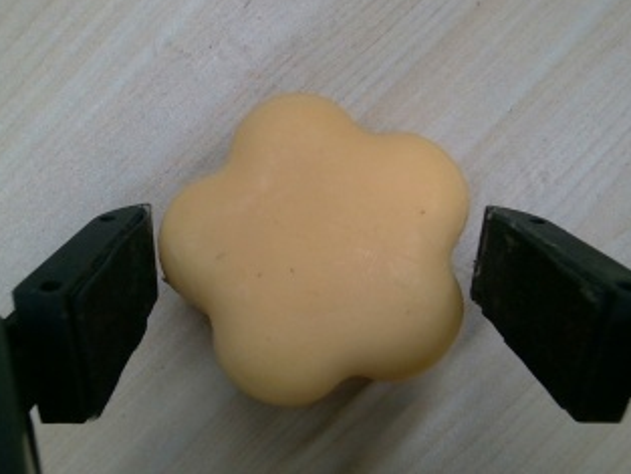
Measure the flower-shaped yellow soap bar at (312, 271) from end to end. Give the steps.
Physical span ≈ 6.1 cm
Edges: (226, 370), (427, 141)
Apparent span = √((427 − 226)² + (370 − 141)²) = 305 px
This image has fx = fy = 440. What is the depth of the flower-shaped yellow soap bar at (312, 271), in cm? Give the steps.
Depth = focal length × physical span ÷ apparent span = 440 × 6.1 ÷ 305 = 8.8 cm
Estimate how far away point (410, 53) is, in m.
0.120
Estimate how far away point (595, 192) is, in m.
0.118
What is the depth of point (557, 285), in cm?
7.3
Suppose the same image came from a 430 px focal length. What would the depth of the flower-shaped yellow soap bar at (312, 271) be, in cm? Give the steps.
Depth = focal length × physical span ÷ apparent span = 430 × 6.1 ÷ 305 = 8.6 cm
